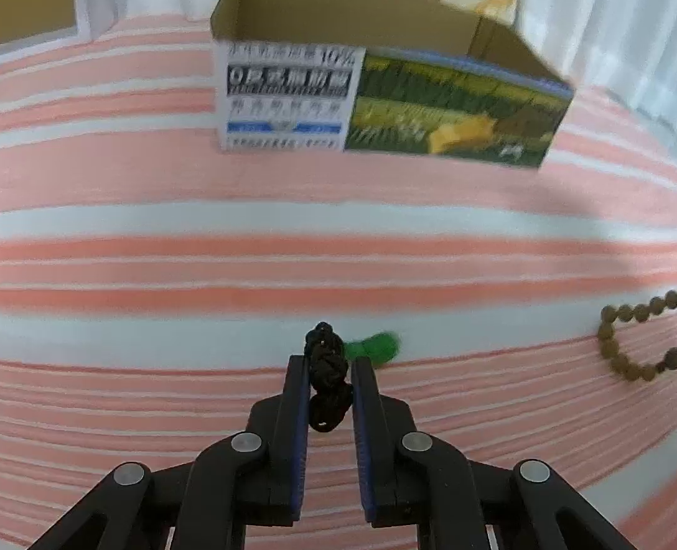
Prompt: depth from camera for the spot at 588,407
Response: 16.8 centimeters

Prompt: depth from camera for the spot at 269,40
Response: 35.6 centimeters

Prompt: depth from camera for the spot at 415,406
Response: 15.8 centimeters

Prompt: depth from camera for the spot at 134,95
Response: 28.7 centimeters

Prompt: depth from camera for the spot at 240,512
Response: 6.0 centimeters

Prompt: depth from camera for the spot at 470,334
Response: 18.8 centimeters

